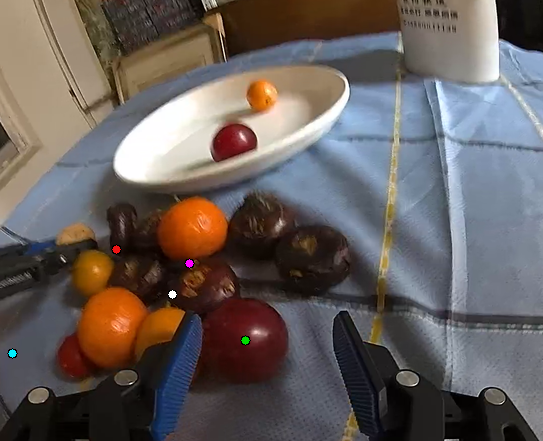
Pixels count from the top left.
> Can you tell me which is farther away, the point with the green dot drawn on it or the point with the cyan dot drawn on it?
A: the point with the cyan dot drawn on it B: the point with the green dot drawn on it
A
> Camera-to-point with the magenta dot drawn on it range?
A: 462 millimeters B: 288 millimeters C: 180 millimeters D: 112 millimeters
C
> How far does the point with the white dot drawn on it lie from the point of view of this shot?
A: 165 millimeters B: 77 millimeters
A
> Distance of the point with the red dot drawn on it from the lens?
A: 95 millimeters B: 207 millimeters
B
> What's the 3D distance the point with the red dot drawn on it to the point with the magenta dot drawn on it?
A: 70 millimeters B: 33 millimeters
A
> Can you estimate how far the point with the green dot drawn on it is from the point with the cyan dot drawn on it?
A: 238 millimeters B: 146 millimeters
A
